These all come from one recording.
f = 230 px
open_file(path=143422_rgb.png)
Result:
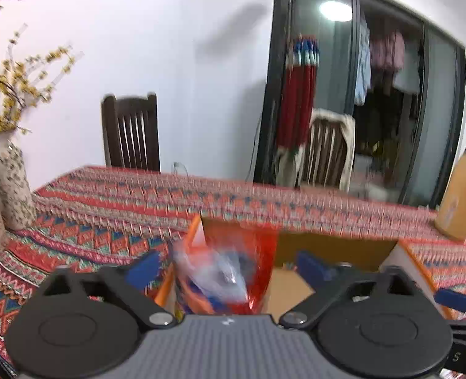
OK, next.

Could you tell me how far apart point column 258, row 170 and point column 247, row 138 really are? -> 28 cm
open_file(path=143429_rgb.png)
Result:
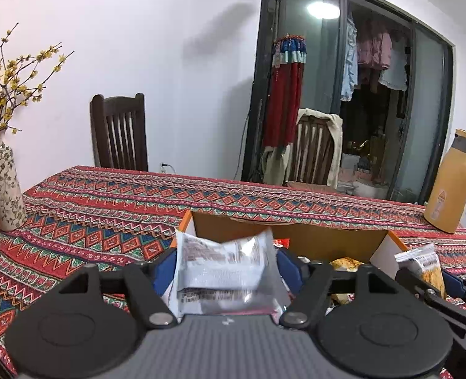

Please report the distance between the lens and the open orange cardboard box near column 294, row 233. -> Around 32 cm.
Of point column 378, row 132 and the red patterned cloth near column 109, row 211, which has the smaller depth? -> The red patterned cloth near column 109, row 211 is closer.
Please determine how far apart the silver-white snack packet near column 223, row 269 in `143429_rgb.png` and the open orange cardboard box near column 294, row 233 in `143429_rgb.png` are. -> About 21 cm, straight-line.
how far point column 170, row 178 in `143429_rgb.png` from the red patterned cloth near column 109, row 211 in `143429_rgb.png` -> Around 22 cm, point to point.
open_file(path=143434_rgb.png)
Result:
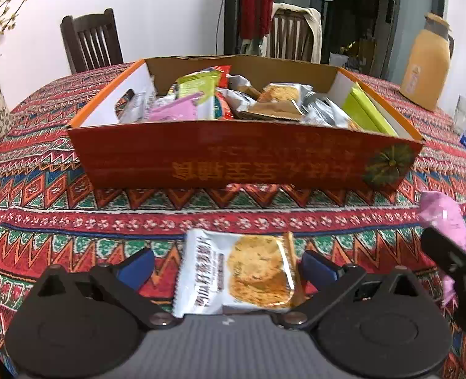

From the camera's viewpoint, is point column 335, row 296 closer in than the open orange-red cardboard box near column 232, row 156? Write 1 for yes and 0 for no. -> 1
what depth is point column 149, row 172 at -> Around 18 cm.
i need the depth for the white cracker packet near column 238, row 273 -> I'd say 13 cm.
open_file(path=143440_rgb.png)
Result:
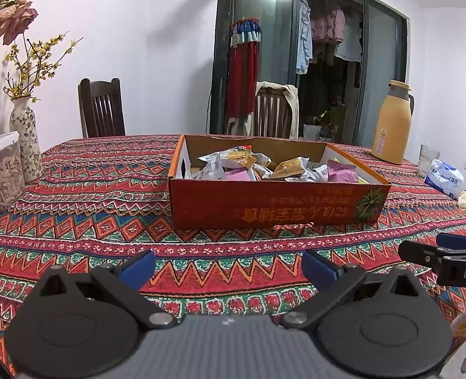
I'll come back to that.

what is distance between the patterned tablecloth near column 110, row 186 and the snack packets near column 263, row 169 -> About 28 cm, straight-line.
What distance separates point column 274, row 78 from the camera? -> It's roughly 205 cm from the lens.
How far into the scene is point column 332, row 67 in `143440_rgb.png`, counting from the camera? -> Estimated at 332 cm.
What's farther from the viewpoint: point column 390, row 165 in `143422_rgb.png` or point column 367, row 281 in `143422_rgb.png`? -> Point column 390, row 165 in `143422_rgb.png`.
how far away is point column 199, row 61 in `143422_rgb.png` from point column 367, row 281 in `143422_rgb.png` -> Straight line: 190 cm.
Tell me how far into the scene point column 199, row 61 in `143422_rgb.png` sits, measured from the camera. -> Point column 199, row 61 in `143422_rgb.png` sits about 162 cm away.
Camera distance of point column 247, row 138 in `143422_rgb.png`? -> Close to 186 cm.
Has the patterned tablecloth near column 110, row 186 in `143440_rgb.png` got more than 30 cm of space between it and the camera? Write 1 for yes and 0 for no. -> 1
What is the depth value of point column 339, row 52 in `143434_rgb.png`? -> Estimated at 294 cm.
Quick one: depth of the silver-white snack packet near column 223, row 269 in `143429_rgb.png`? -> That's 13 cm.
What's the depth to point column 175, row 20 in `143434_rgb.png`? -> The depth is 142 cm.
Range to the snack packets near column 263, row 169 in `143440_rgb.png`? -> It's roughly 40 cm from the lens.
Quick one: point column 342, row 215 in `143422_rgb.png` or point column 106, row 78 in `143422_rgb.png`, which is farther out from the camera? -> Point column 106, row 78 in `143422_rgb.png`, by depth.
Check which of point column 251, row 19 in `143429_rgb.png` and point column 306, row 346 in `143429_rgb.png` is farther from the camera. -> Point column 251, row 19 in `143429_rgb.png`.
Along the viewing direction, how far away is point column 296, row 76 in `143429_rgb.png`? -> Maybe 130 cm.
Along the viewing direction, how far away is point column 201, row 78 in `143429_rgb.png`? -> I'd say 168 cm.
